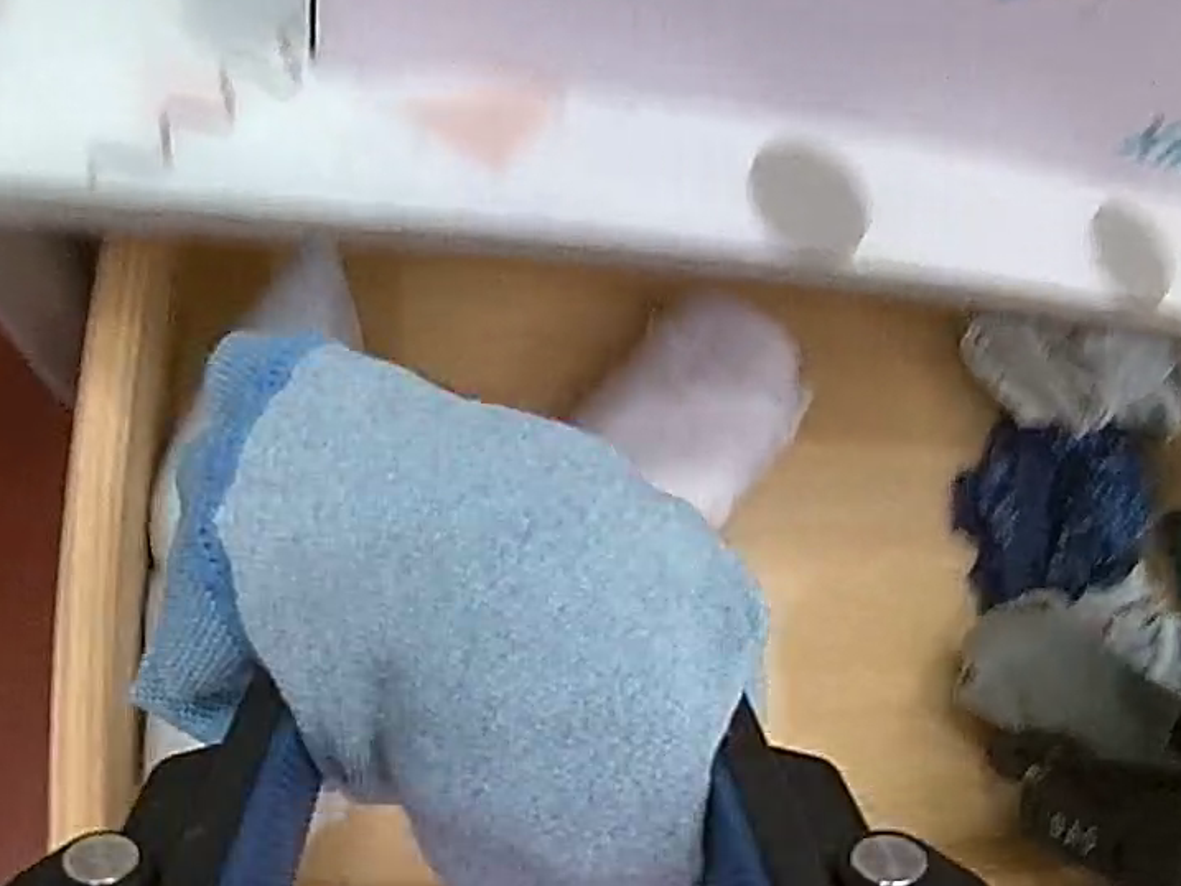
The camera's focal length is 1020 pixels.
Q1. Estimate the light blue knitted underwear roll @ 511,643's real width, not how big it looks in the image. Reply in plain English.
A1. Something like 4.9 cm.

Q2. What's the z-distance of the light blue knitted underwear roll @ 511,643 from the camera? Reply in plain English.
A2. Depth: 10.5 cm.

Q3. What's the spatial distance between the wooden drawer @ 850,547 and the light blue knitted underwear roll @ 511,643? Reply in plain English.
A3. I get 29.2 cm.

Q4. depth from camera for the wooden drawer @ 850,547
Reply in plain English.
A4. Roughly 36.3 cm from the viewpoint.

